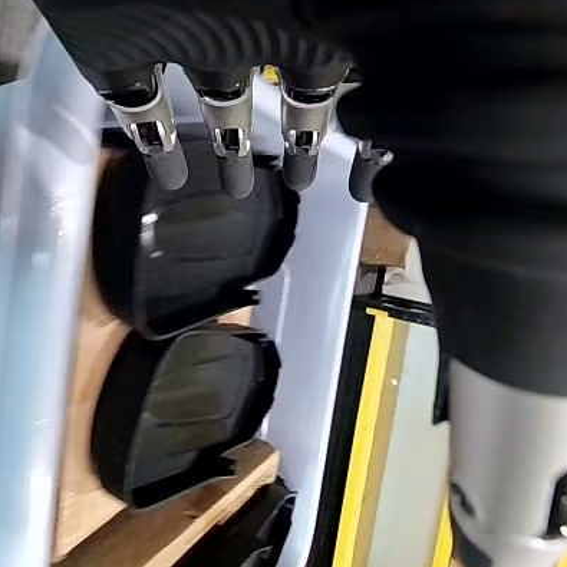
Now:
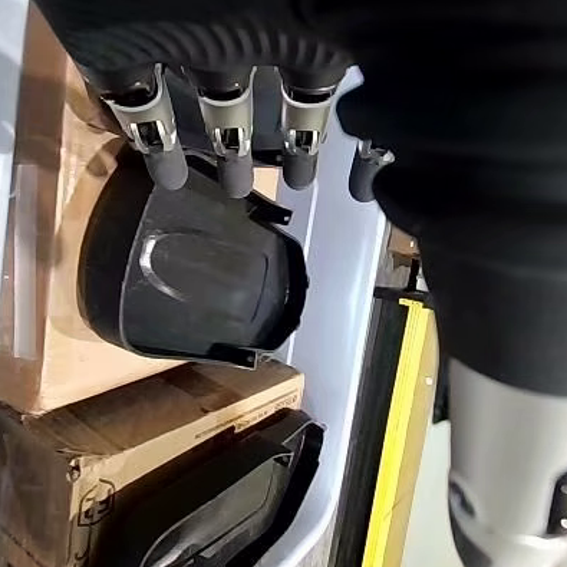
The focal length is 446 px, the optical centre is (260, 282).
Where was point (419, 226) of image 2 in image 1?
on the gripper
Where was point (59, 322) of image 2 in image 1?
[73, 486]
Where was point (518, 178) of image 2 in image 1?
on the gripper
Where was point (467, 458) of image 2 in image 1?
on the gripper
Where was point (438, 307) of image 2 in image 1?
on the gripper
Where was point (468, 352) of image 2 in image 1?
on the gripper
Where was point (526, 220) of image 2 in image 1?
on the gripper
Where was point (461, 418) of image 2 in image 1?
on the gripper
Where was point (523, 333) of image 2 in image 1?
on the gripper
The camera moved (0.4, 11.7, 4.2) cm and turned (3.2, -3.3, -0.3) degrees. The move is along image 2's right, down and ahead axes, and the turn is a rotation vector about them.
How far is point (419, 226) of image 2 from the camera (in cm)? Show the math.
Same point in image 1: it moves with the camera, so can't triangulate
Depth by eye: about 5.8 cm
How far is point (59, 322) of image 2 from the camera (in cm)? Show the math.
Same point in image 1: (73, 486)
Lens distortion: small
Without the rotation = (73, 486) rotated by (-3.2, 3.3, 0.3) degrees = (97, 511)
Disparity in y = 511 - 322 = 189 px
Pixels from centre = 511 - 282 = 229 px
Depth = (focal length * move down - pixels from centre * move ahead) / disparity = (446 * 11.7 - 229 * 4.2) / 189 = (5218.2 - 961.8) / 189 = 4256.4 / 189 = 22.5 cm
